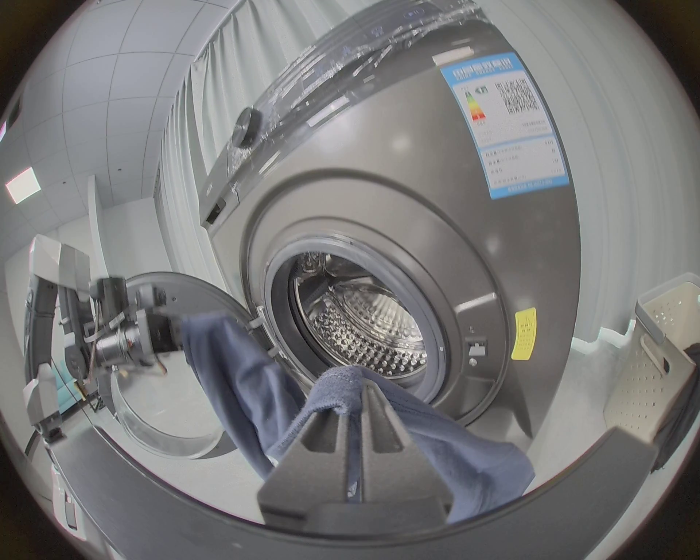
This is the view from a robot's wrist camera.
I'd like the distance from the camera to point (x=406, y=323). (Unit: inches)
About 21.6 inches
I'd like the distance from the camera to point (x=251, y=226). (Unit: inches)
About 11.3 inches
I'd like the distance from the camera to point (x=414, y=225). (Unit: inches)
About 6.3 inches
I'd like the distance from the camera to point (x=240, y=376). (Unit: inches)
About 7.3 inches
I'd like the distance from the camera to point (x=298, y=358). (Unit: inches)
About 15.0 inches
